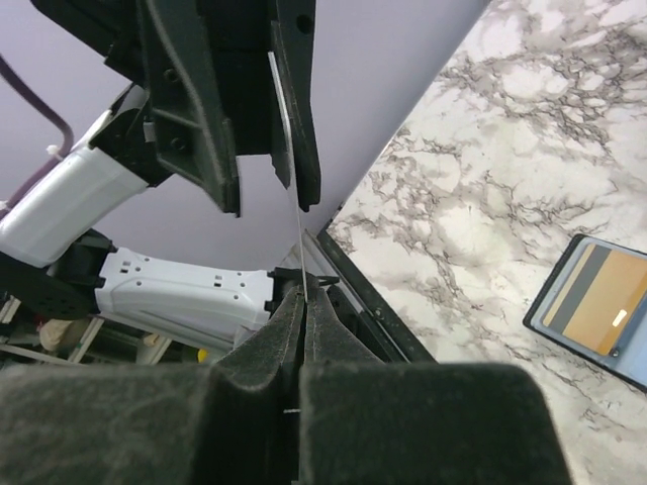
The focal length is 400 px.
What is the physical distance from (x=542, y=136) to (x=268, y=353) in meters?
0.495

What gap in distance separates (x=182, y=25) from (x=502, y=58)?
57.6 cm

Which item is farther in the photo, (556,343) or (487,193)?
(487,193)

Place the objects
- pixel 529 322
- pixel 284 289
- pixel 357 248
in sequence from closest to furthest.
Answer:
pixel 529 322 → pixel 284 289 → pixel 357 248

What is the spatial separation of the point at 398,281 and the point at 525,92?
0.304 meters

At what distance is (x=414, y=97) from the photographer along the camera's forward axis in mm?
761

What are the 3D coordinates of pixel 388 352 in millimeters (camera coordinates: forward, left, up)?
(512, -80, -138)

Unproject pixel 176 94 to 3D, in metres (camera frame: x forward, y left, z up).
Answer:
(0.174, 0.067, 0.067)

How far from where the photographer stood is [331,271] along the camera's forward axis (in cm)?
68.9

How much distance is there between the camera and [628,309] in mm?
315

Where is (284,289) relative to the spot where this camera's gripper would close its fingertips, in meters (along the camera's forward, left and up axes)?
(0.337, 0.046, -0.034)

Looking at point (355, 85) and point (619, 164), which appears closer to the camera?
point (619, 164)

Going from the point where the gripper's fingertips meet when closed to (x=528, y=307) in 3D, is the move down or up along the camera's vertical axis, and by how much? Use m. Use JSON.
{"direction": "down", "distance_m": 0.043}

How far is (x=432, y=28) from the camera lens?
28.19 inches

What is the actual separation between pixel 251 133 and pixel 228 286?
0.974ft

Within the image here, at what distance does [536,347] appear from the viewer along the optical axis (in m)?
0.373

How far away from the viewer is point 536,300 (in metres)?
0.385

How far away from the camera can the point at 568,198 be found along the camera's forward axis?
41.2 cm

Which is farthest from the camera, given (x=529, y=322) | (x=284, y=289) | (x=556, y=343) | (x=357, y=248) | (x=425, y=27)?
(x=425, y=27)

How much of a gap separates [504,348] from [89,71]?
63.3 cm

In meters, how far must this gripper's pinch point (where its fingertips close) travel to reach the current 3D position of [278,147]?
0.076

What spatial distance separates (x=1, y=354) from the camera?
204.6 cm

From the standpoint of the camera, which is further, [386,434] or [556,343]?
[556,343]

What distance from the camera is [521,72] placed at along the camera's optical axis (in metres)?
0.545

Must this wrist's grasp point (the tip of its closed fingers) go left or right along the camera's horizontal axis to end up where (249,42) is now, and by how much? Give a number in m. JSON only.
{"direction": "left", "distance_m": 0.031}

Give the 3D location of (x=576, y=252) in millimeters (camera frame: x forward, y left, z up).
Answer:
(364, -232, -6)

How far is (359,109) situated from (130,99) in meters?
0.521
